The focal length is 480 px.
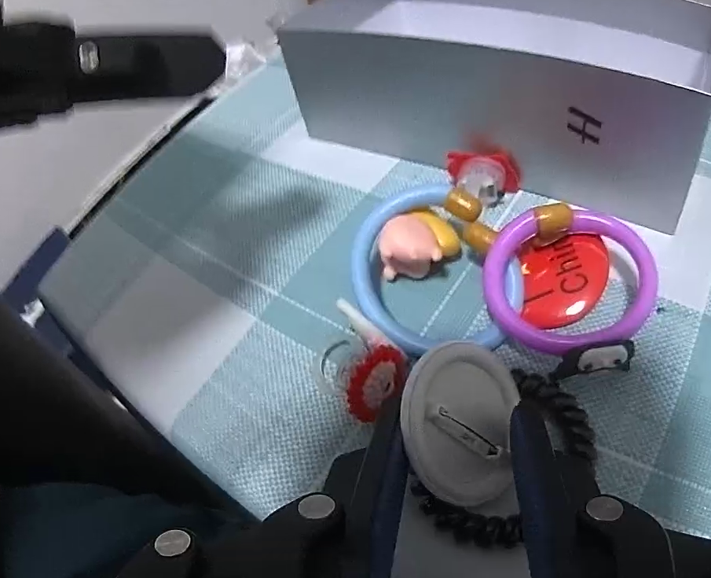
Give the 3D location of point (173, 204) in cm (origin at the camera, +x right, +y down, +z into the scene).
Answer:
(-9.7, -4.3, 23.8)

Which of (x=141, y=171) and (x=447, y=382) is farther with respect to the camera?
(x=141, y=171)

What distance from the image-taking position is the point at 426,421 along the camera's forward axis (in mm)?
114

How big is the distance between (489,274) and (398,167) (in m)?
0.09

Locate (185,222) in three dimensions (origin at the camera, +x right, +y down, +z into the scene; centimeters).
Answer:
(-8.5, -3.2, 22.6)

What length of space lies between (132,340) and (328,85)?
13.8cm

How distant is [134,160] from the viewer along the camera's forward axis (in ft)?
3.28

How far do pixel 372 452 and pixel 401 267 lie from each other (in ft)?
0.27

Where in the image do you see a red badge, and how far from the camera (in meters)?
(569, 293), 0.141 meters

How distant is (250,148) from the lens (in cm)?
24.9

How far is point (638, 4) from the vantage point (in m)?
0.17

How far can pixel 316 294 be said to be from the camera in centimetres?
17.9

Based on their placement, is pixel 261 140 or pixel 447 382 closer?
pixel 447 382

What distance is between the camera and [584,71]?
0.13 meters

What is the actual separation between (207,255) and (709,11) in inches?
9.83

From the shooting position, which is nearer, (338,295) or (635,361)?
(635,361)

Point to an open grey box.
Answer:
(490, 89)

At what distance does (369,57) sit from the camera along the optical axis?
177 mm

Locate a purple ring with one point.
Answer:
[647,274]

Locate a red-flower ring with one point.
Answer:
(478, 171)

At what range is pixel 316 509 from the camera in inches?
3.08

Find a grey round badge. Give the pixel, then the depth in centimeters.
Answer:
(459, 411), 11.5 centimeters

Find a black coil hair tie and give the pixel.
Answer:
(561, 411)
